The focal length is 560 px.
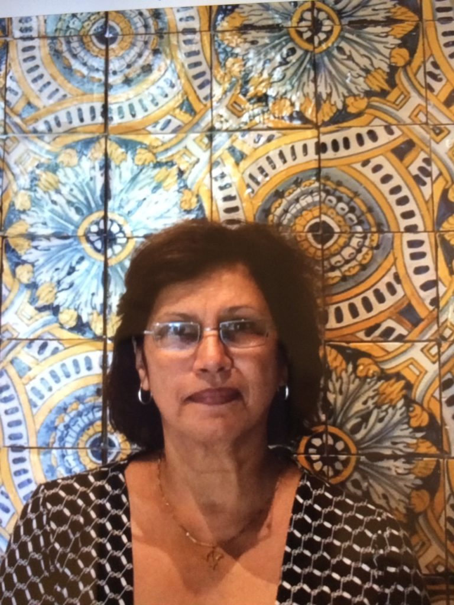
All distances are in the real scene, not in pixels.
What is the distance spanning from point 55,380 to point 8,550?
0.21m

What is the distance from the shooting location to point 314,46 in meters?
0.68

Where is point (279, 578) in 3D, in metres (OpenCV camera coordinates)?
(0.06, 0.30, 0.61)

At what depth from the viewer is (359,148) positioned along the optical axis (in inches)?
26.3

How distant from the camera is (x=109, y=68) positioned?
71cm

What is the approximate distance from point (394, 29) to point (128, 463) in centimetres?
62

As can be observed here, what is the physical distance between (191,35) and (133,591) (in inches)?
26.3

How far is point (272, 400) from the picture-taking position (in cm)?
63

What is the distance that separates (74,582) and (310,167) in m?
0.56

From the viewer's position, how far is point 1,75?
72 centimetres

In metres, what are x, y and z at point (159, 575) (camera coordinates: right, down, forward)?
(-0.08, 0.31, 0.62)

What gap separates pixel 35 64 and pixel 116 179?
0.64ft

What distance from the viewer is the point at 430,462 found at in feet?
2.06

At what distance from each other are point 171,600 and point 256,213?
0.45 m

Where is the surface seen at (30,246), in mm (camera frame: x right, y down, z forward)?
(-243, -69, 689)

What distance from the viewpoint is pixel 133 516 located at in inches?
25.5

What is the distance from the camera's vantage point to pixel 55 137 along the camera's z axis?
0.70 m

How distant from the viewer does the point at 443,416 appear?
0.63 m
